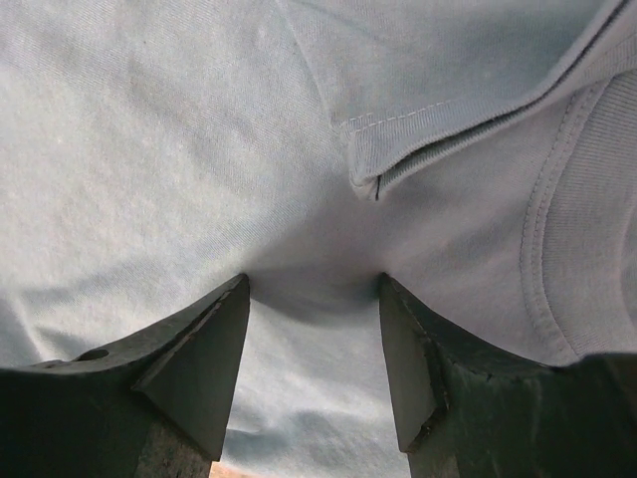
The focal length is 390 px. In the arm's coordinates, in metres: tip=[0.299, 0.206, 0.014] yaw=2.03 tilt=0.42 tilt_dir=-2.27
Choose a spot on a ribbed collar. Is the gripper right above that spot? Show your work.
Ribbed collar: pixel (567, 249)
Where the gripper would land: (312, 285)
Offset right in the image: about 0.087 m
Offset up in the image: about 0.021 m
Image right, in the arm's axes = (cos(yaw), sin(yaw)) = (cos(2.03), sin(2.03)) = (-0.443, 0.896)
Image up, in the arm's axes = (-sin(yaw), cos(yaw)) = (-0.896, -0.443)
Move = offset right * image right + offset up * image up = 0.087 * (-0.443, 0.896) + 0.021 * (-0.896, -0.443) = (-0.057, 0.069) m
Goal = tip + move = (0.299, 0.206) + (-0.057, 0.069) = (0.242, 0.275) m
Length of the move = sqrt((-0.057)^2 + 0.069^2) = 0.089 m
Lined up (within 0.02 m)? 0.089 >= 0.02, so no
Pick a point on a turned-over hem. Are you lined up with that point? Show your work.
Turned-over hem: pixel (438, 134)
Where the gripper would land: (312, 285)
Offset right in the image: about 0.039 m
Offset up in the image: about 0.061 m
Image right, in the arm's axes = (cos(yaw), sin(yaw)) = (cos(2.03), sin(2.03)) = (-0.443, 0.896)
Image up, in the arm's axes = (-sin(yaw), cos(yaw)) = (-0.896, -0.443)
Move = offset right * image right + offset up * image up = 0.039 * (-0.443, 0.896) + 0.061 * (-0.896, -0.443) = (-0.072, 0.008) m
Goal = tip + move = (0.299, 0.206) + (-0.072, 0.008) = (0.227, 0.214) m
Length of the move = sqrt((-0.072)^2 + 0.008^2) = 0.072 m
Lined up (within 0.02 m)? 0.072 >= 0.02, so no
